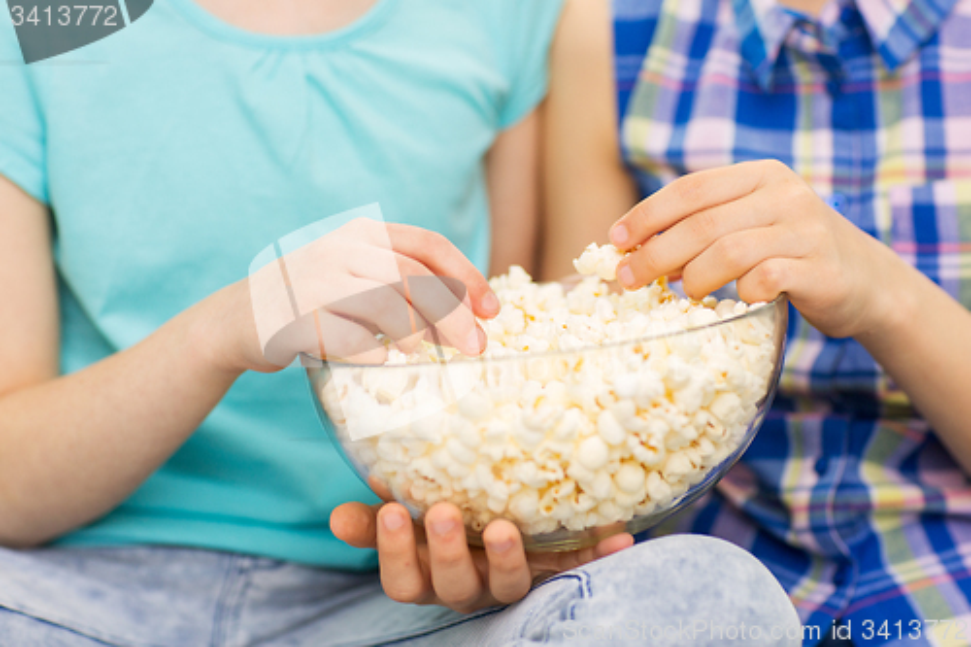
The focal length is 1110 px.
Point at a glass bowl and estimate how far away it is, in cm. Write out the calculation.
Position in the image: (560, 428)
Endpoints: (338, 447), (770, 401)
Apparent size = sqrt((770 - 338)^2 + (447 - 401)^2) = 434 px
True size: about 22.3 cm
Distance = focal length * true size / apparent size = 1110 * 22.3 / 434 = 57.0 cm
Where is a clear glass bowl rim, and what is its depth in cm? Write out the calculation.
Position in the image: (558, 354)
Endpoints: (305, 366), (787, 300)
Apparent size = sqrt((787 - 305)^2 + (366 - 300)^2) = 486 px
True size: about 24.2 cm
Distance = focal length * true size / apparent size = 1110 * 24.2 / 486 = 55.3 cm
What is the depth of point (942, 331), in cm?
74.4
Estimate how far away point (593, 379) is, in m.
0.560
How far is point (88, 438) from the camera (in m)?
0.729
